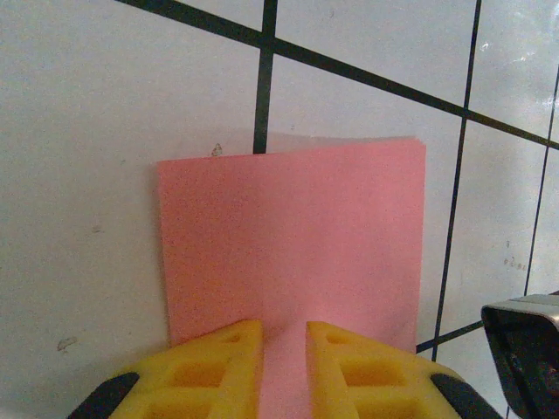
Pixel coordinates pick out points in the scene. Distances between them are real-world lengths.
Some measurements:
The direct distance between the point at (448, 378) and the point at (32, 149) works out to 3.4 in.
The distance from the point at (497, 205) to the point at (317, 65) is 5.2 in.
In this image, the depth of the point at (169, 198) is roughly 3.0 in.
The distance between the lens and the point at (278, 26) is 3.4 in.
